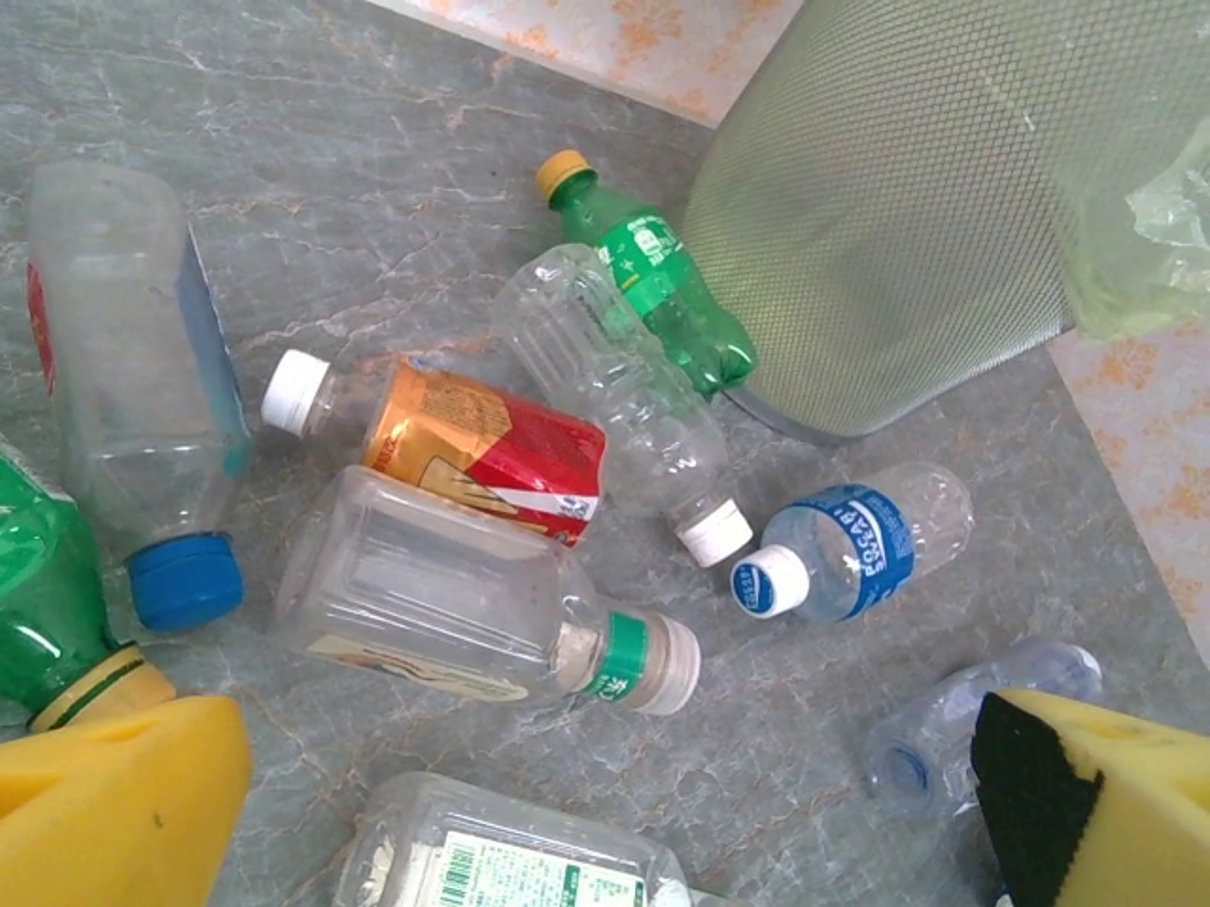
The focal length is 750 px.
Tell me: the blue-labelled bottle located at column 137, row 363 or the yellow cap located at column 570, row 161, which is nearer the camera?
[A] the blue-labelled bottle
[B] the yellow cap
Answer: A
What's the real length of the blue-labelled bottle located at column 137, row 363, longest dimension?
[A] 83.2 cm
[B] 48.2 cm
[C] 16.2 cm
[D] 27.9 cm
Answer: C
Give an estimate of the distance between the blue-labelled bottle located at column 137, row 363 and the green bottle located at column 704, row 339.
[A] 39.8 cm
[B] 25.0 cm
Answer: B
